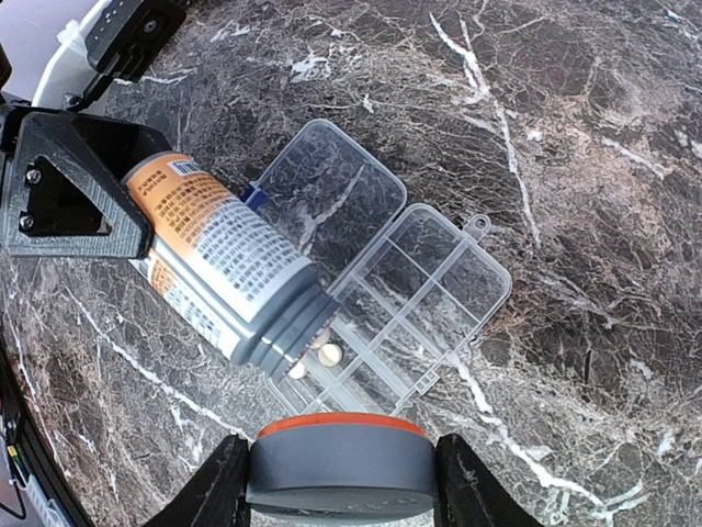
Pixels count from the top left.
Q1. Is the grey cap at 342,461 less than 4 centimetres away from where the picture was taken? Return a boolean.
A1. False

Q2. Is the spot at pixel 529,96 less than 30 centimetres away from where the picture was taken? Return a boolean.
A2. True

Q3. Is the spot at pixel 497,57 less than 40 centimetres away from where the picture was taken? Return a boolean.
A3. True

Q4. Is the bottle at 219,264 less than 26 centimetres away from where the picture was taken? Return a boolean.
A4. True

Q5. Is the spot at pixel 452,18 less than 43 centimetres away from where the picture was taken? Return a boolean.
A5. True

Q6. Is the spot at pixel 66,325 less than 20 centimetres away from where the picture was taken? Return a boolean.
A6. False

